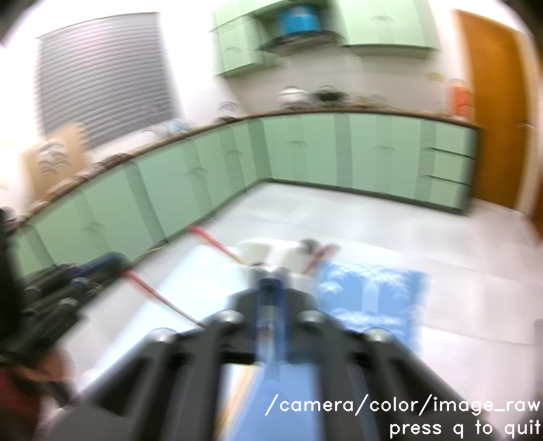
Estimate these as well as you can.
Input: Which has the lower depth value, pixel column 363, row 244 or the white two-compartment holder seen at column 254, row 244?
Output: the white two-compartment holder seen at column 254, row 244
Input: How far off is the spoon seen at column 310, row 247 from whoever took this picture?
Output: about 37 centimetres
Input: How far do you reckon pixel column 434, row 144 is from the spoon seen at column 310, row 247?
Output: about 160 centimetres
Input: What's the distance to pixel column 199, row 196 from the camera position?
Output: about 174 centimetres
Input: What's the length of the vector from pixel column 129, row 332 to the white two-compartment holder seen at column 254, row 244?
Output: about 38 centimetres
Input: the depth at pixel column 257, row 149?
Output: about 226 centimetres
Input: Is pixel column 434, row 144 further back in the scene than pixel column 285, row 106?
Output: no
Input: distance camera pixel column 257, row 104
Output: about 260 centimetres
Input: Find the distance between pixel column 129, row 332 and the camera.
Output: about 38 centimetres
